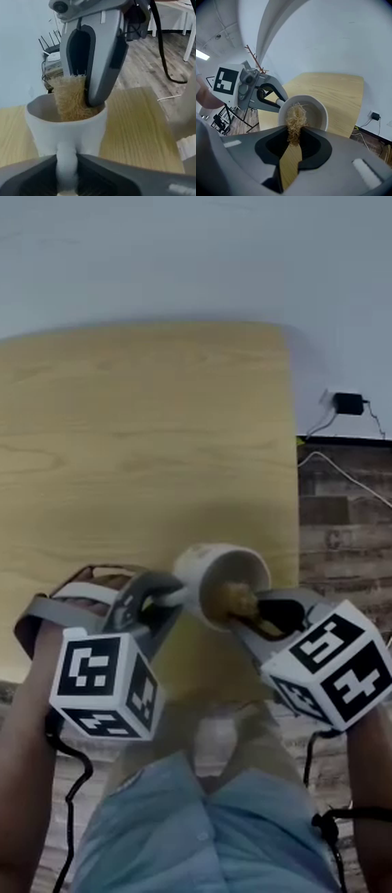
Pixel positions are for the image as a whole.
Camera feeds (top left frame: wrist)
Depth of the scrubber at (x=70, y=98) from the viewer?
0.114 meters

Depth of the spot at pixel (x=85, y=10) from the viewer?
0.107 meters

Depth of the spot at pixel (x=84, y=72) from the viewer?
0.149 meters

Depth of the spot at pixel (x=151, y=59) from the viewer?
2.007 meters

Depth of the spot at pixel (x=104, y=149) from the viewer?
0.188 meters

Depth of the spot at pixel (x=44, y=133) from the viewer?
0.099 meters

